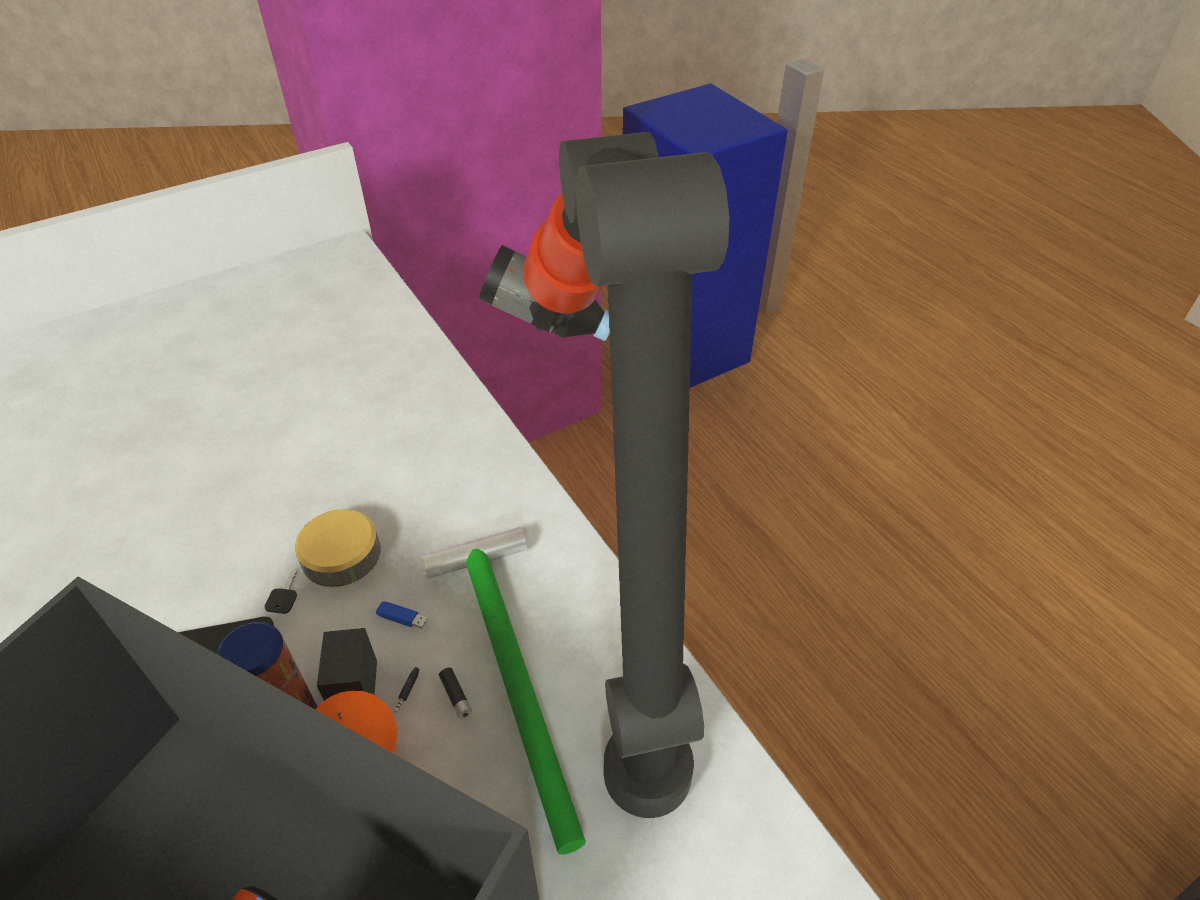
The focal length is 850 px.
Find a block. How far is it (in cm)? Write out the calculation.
Pixel: (346, 663)
Edge pixels: (342, 630), (348, 690)
Span in pixels = √((348 − 342)² + (690 − 630)²) = 60 px
Real span ≈ 5.8 cm
Distance from the camera = focal length × real span ÷ span in pixels = 850 × 5.8 ÷ 60 = 82.2 cm
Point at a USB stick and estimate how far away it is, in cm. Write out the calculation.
Pixel: (401, 615)
Edge pixels: (378, 607), (425, 623)
Span in pixels = √((425 − 378)² + (623 − 607)²) = 50 px
Real span ≈ 5.3 cm
Distance from the camera = focal length × real span ÷ span in pixels = 850 × 5.3 ÷ 50 = 90.1 cm
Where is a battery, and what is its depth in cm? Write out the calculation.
Pixel: (455, 693)
Edge pixels: (444, 669), (466, 716)
Span in pixels = √((466 − 444)² + (716 − 669)²) = 52 px
Real span ≈ 5.1 cm
Distance from the camera = focal length × real span ÷ span in pixels = 850 × 5.1 ÷ 52 = 83.4 cm
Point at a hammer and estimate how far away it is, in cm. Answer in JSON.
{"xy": [514, 674], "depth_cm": 80.6}
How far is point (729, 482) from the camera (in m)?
2.243
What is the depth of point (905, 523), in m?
2.146
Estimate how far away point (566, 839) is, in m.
0.702
